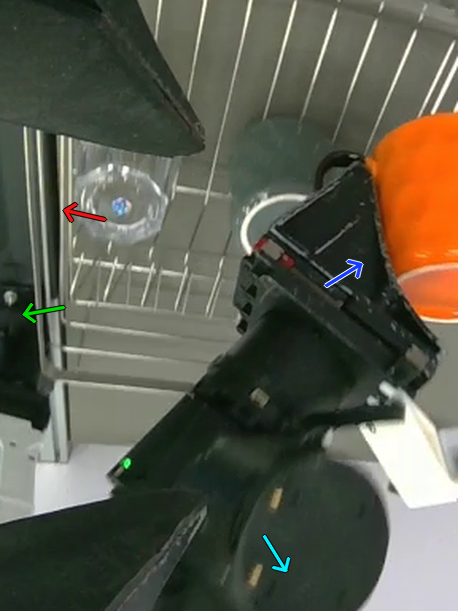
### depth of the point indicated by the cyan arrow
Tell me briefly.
Its depth is about 7.0 inches.

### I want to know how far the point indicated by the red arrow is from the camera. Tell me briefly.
23.0 inches.

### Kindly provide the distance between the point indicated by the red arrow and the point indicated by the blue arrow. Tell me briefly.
14.3 inches or so.

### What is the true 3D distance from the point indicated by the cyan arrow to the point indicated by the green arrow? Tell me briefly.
Looks like 22.4 inches.

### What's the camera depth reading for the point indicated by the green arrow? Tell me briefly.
Depth: 27.2 inches.

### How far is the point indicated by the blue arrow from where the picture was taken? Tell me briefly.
About 11.7 inches from the camera.

